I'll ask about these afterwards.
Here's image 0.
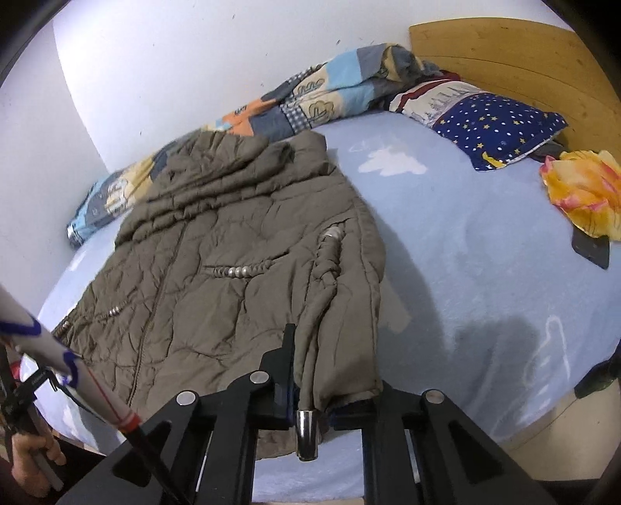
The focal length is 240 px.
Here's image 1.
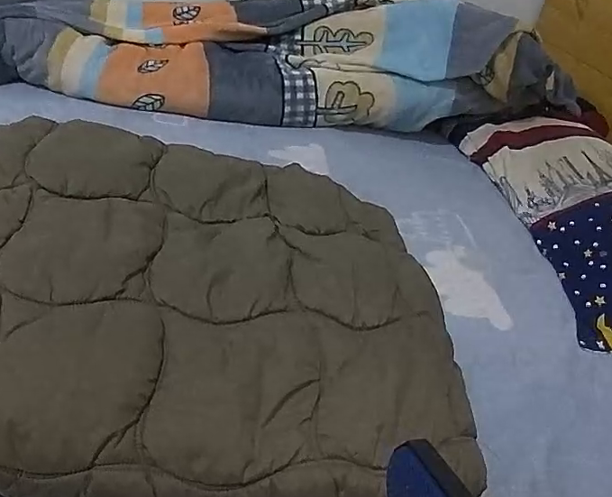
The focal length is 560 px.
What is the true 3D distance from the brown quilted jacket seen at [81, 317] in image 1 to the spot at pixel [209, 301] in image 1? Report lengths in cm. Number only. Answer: 8.0
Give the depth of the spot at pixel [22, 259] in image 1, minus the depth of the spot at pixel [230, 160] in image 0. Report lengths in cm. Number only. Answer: -8.3
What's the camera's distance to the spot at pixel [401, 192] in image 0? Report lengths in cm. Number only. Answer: 32.0
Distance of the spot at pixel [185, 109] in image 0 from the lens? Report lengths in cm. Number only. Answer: 94.2
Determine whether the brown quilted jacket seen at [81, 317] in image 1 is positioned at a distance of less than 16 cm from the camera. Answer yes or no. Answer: no
